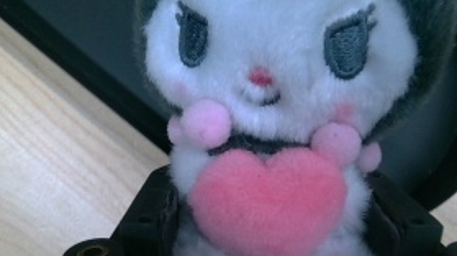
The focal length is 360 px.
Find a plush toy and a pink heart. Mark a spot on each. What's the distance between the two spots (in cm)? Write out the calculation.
Plush toy: pixel (292, 64), depth ≈ 6.1 cm
Pink heart: pixel (266, 204), depth ≈ 6.0 cm
Difference in the image plane ≈ 2.4 cm
Depth difference = 6.1 - 6.0 = 0.1 cm
Straight-line distance = sqrt(difference in the image plane^2 + depth difference^2) = sqrt(2.4^2 + 0.1^2) = 2.4 cm
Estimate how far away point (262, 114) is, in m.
0.066
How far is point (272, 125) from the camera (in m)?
0.066
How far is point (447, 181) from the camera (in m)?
0.158
